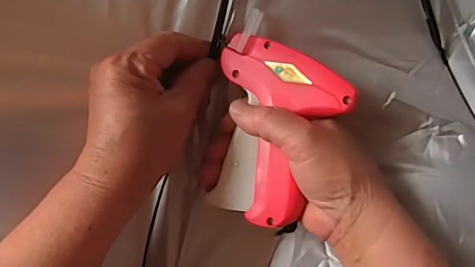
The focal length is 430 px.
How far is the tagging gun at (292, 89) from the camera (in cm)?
30.7
